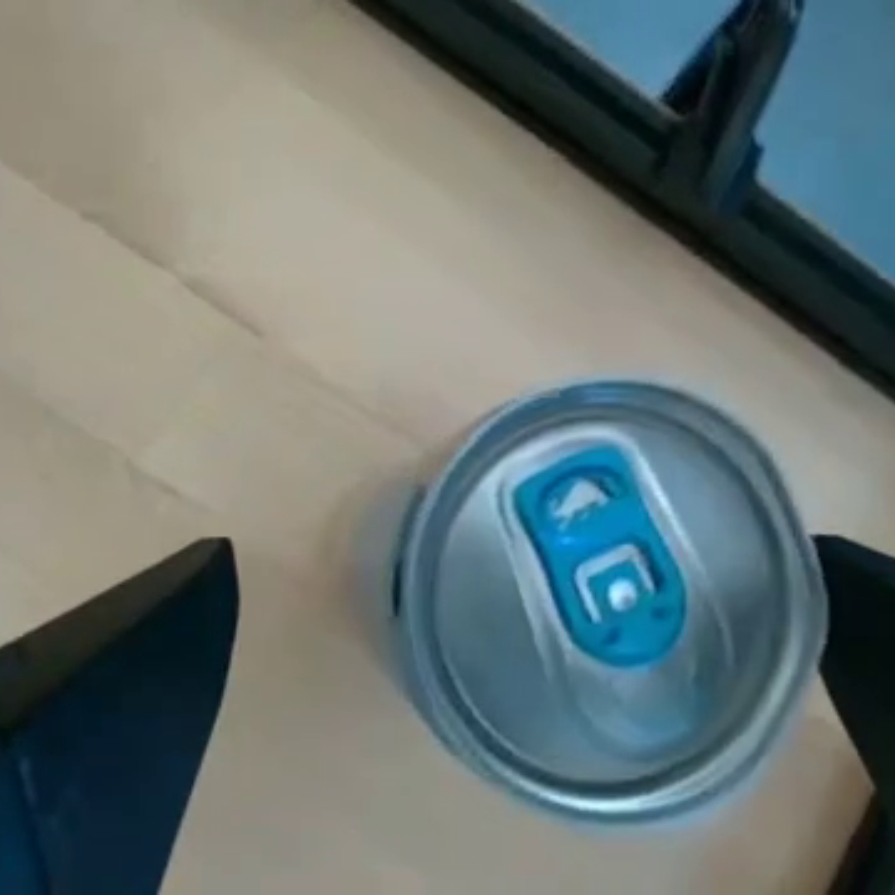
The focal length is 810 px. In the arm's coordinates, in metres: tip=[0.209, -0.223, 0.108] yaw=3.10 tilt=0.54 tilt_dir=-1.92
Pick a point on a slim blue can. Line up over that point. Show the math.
Slim blue can: at (610, 597)
Where the gripper would land: (518, 583)
Error right in the image: about 0.007 m
Error up in the image: about -0.002 m
Image right, in the arm's axes = (cos(yaw), sin(yaw)) = (cos(3.10), sin(3.10)) = (-0.999, 0.042)
Image up, in the arm's axes = (-sin(yaw), cos(yaw)) = (-0.042, -0.999)
Move = error right * image right + error up * image up = 0.007 * (-0.999, 0.042) + (-0.002) * (-0.042, -0.999) = (-0.007, 0.002) m
New position = tip + move = (0.209, -0.223) + (-0.007, 0.002) = (0.202, -0.221) m
Distance to move = sqrt((-0.007)^2 + 0.002^2) = 0.007 m
Lined up to begin with (within 0.02 m)? 0.007 < 0.02, so yes
